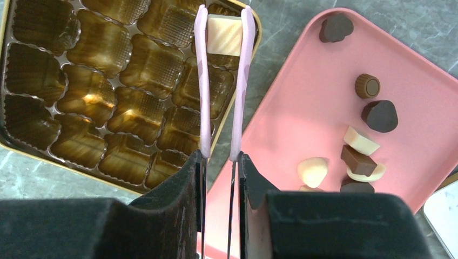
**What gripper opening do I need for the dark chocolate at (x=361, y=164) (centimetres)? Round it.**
2 cm

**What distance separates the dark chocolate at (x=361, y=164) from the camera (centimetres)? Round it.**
23 cm

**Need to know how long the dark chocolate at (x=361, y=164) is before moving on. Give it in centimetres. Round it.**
3 cm

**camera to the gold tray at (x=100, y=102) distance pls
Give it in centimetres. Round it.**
23 cm

